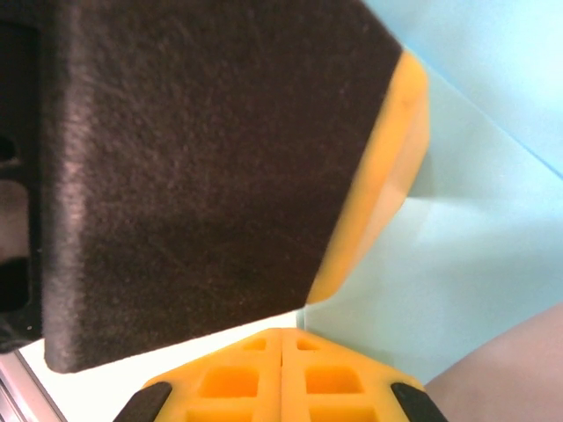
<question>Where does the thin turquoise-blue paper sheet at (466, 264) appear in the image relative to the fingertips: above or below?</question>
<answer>above</answer>
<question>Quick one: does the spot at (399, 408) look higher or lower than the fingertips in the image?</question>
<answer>lower</answer>
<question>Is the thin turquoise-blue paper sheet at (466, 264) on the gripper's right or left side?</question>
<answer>right</answer>
